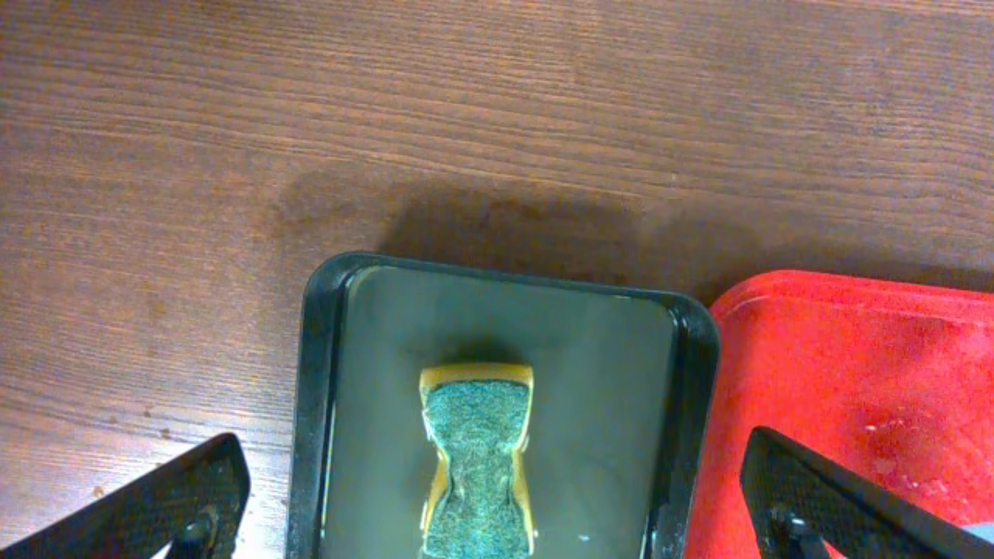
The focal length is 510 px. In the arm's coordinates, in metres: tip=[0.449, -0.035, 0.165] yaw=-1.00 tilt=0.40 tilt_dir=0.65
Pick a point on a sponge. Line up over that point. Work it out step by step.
Sponge: pixel (477, 527)
Going straight down, the gripper lands at: (507, 328)
Offset right in the picture: about -0.013 m
Offset up in the picture: about -0.095 m
Picture right, in the arm's axes = (cos(yaw), sin(yaw)) = (cos(-1.00), sin(-1.00)) = (0.540, -0.841)
Picture up, in the arm's axes = (-sin(yaw), cos(yaw)) = (0.841, 0.540)
Move = offset right * picture right + offset up * picture up = -0.013 * (0.540, -0.841) + (-0.095) * (0.841, 0.540) = (-0.087, -0.040) m
Goal = tip + move = (0.449, -0.035) + (-0.087, -0.040) = (0.362, -0.075) m
Length of the move = sqrt((-0.087)^2 + (-0.040)^2) = 0.096 m
Lined up before the move (within 0.02 m)? 0.096 >= 0.02, so no
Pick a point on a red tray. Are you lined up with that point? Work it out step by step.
Red tray: pixel (858, 356)
Going straight down, the gripper lands at: (507, 328)
Offset right in the picture: about 0.185 m
Offset up in the picture: about -0.014 m
Picture right, in the arm's axes = (cos(yaw), sin(yaw)) = (cos(-1.00), sin(-1.00)) = (0.540, -0.841)
Picture up, in the arm's axes = (-sin(yaw), cos(yaw)) = (0.841, 0.540)
Move = offset right * picture right + offset up * picture up = 0.185 * (0.540, -0.841) + (-0.014) * (0.841, 0.540) = (0.088, -0.163) m
Goal = tip + move = (0.449, -0.035) + (0.088, -0.163) = (0.537, -0.198) m
Length of the move = sqrt(0.088^2 + (-0.163)^2) = 0.185 m
Lined up (within 0.02 m)? 0.185 >= 0.02, so no
